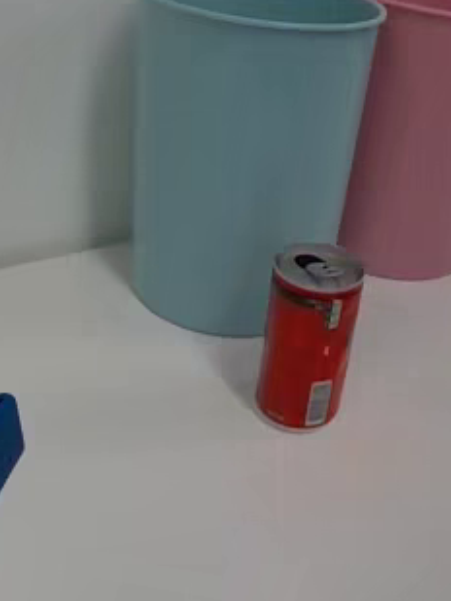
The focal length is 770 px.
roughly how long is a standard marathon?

about 42 kilometres

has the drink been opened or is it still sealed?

it's been opened.

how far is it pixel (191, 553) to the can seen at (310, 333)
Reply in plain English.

Roughly 12.0 centimeters in a straight line.

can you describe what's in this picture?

a small red drink can stands on a white surface in front of a light blue bin and a pink bin, with a bit of something blue at the left edge.

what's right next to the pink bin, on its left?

a light blue bin

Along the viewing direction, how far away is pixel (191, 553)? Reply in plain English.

Roughly 37.0 centimeters from the viewpoint.

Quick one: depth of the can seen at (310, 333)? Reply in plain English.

It's about 40.9 centimeters away.

